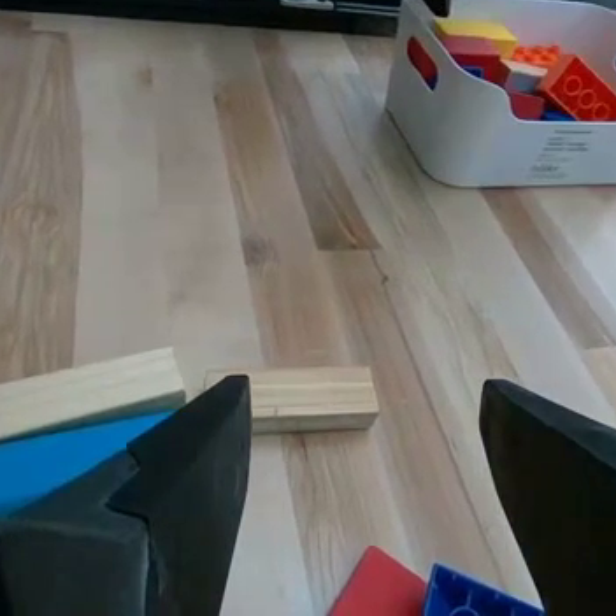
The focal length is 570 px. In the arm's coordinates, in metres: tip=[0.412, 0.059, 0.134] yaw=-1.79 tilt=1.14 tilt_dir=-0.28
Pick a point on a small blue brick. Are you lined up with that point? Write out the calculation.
Small blue brick: pixel (18, 467)
Spot straight below the gripper: (294, 614)
Error right in the image ≈ -0.106 m
Error up in the image ≈ 0.039 m
Image right, in the arm's axes = (cos(yaw), sin(yaw)) = (cos(-1.79), sin(-1.79)) = (-0.217, -0.976)
Image up, in the arm's axes = (-sin(yaw), cos(yaw)) = (0.976, -0.217)
Move = error right × image right + error up × image up = -0.106 × (-0.217, -0.976) + 0.039 × (0.976, -0.217) = (0.061, 0.095) m
Goal = tip + move = (0.412, 0.059) + (0.061, 0.095) = (0.473, 0.154) m
Distance to move = √(0.061² + 0.095²) = 0.113 m
Lined up (within 0.02 m)? 0.113 ≥ 0.02, so no
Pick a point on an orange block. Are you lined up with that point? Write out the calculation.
Orange block: pixel (573, 86)
Spot straight below the gripper: (294, 614)
Error right in the image ≈ 0.208 m
Error up in the image ≈ 0.385 m
Image right, in the arm's axes = (cos(yaw), sin(yaw)) = (cos(-1.79), sin(-1.79)) = (-0.217, -0.976)
Image up, in the arm's axes = (-sin(yaw), cos(yaw)) = (0.976, -0.217)
Move = error right × image right + error up × image up = 0.208 × (-0.217, -0.976) + 0.385 × (0.976, -0.217) = (0.331, -0.287) m
Goal = tip + move = (0.412, 0.059) + (0.331, -0.287) = (0.743, -0.228) m
Distance to move = √(0.331² + (-0.287)²) = 0.438 m
Lined up (within 0.02 m)? 0.438 ≥ 0.02, so no
